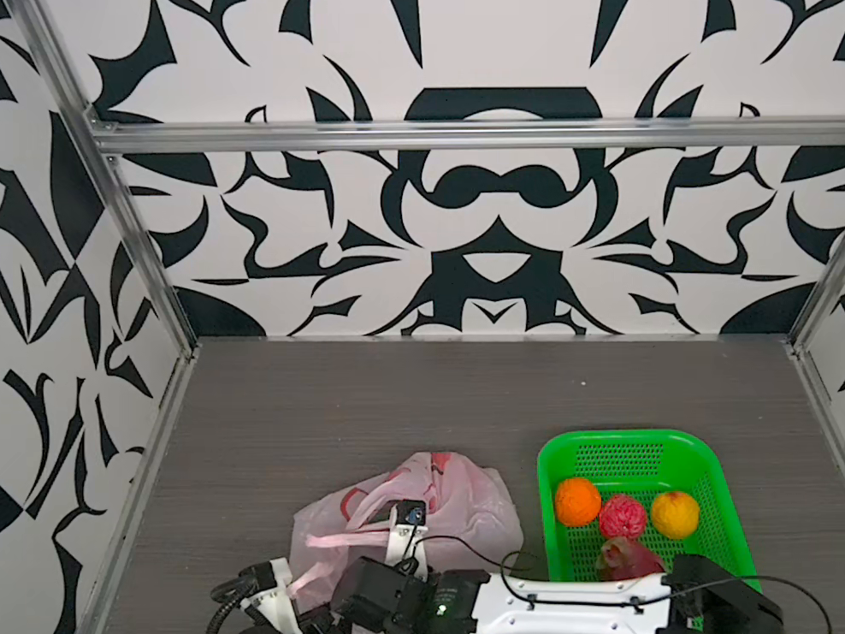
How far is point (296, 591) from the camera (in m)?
0.645
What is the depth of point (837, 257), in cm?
113.8
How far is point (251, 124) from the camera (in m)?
0.963
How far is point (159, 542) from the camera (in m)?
1.005
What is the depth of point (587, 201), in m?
1.074
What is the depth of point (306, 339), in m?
1.276
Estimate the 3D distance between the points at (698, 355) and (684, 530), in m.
0.450
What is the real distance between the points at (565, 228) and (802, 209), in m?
0.397
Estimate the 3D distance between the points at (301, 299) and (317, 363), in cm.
12.3
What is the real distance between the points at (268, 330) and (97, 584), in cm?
54.4
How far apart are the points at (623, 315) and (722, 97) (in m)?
0.419
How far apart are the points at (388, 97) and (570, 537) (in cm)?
69.9
